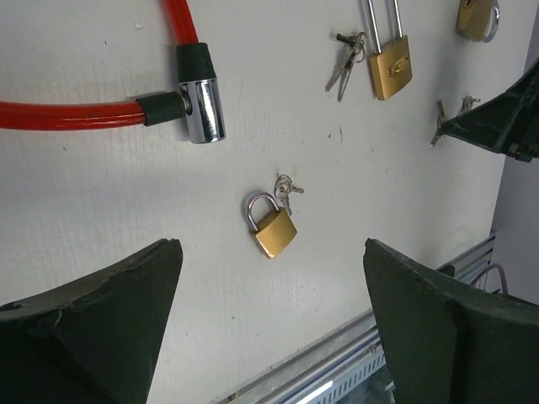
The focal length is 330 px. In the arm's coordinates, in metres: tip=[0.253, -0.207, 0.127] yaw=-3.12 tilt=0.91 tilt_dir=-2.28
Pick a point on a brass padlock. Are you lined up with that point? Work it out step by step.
Brass padlock: at (274, 233)
Where the gripper would land if lowered straight down: (170, 201)
Error right in the picture ≈ 0.084 m
Error up in the picture ≈ -0.040 m
Picture right, in the arm's axes = (cos(yaw), sin(yaw)) = (cos(-3.12), sin(-3.12)) = (-1.000, -0.022)
Picture up, in the arm's axes = (-sin(yaw), cos(yaw)) = (0.022, -1.000)
Move = error right × picture right + error up × picture up = 0.084 × (-1.000, -0.022) + (-0.040) × (0.022, -1.000) = (-0.085, 0.038) m
Goal = tip + move = (0.253, -0.207) + (-0.085, 0.038) = (0.168, -0.169) m
Length of the move = √((-0.085)² + 0.038²) = 0.093 m
Lined up (within 0.02 m)? 0.093 ≥ 0.02, so no
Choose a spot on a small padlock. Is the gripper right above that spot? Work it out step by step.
Small padlock: at (390, 62)
Where the gripper would land if lowered straight down: (170, 201)
Error right in the picture ≈ 0.223 m
Error up in the picture ≈ 0.110 m
Picture right, in the arm's axes = (cos(yaw), sin(yaw)) = (cos(-3.12), sin(-3.12)) = (-1.000, -0.022)
Picture up, in the arm's axes = (-sin(yaw), cos(yaw)) = (0.022, -1.000)
Move = error right × picture right + error up × picture up = 0.223 × (-1.000, -0.022) + 0.110 × (0.022, -1.000) = (-0.221, -0.115) m
Goal = tip + move = (0.253, -0.207) + (-0.221, -0.115) = (0.032, -0.322) m
Length of the move = √((-0.221)² + (-0.115)²) = 0.249 m
Lined up (within 0.02 m)? 0.249 ≥ 0.02, so no
